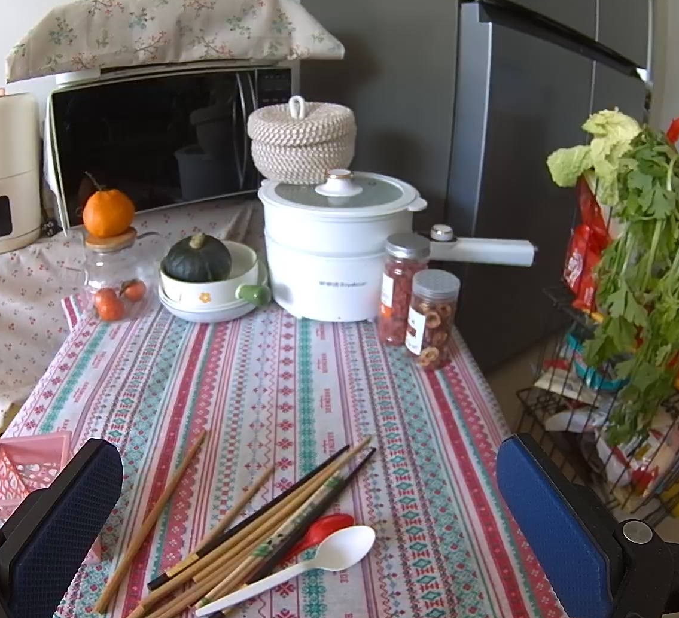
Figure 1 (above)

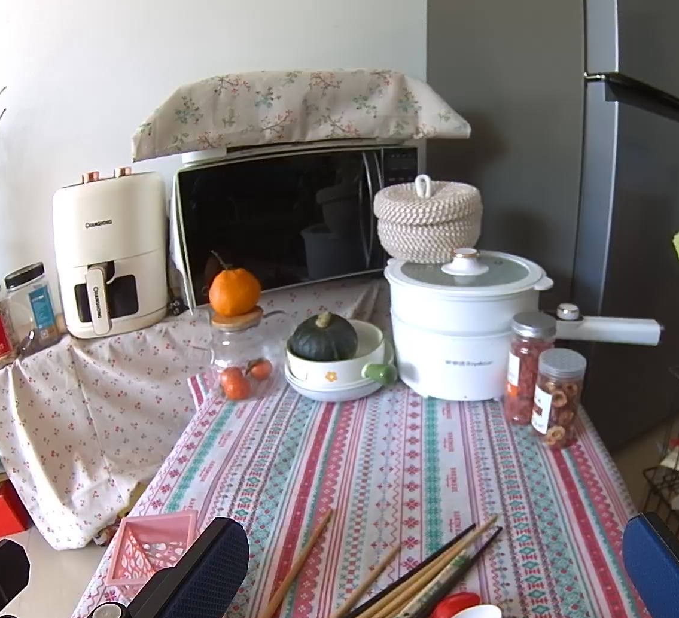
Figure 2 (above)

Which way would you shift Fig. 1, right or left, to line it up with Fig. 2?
right

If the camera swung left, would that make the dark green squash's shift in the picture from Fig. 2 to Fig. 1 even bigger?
no

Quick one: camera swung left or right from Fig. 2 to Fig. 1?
right

